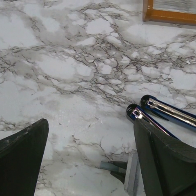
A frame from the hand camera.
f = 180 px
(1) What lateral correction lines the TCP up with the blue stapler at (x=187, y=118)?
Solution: The left-right offset of the blue stapler at (x=187, y=118) with respect to the end effector is 0.163 m to the right.
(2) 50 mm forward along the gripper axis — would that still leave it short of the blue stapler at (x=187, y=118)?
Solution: yes
